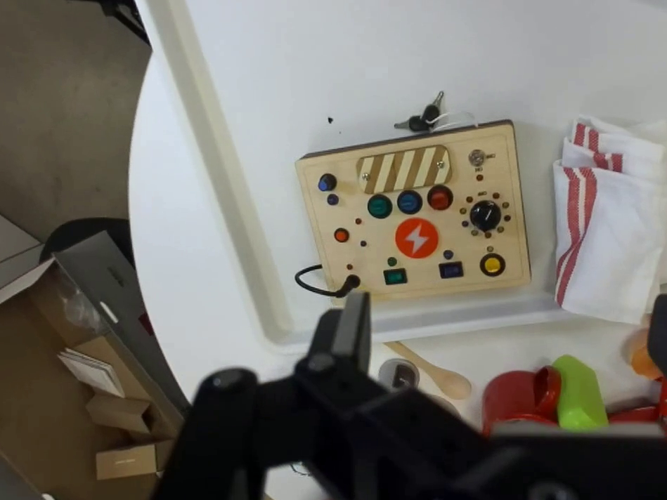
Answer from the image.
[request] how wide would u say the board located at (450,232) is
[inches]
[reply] 7.6 in
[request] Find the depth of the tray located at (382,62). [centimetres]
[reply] 44.5 cm
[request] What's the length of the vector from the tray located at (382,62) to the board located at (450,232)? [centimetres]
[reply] 15.9 cm
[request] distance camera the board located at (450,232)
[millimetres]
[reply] 465 mm
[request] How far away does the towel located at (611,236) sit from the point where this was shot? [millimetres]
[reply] 410 mm
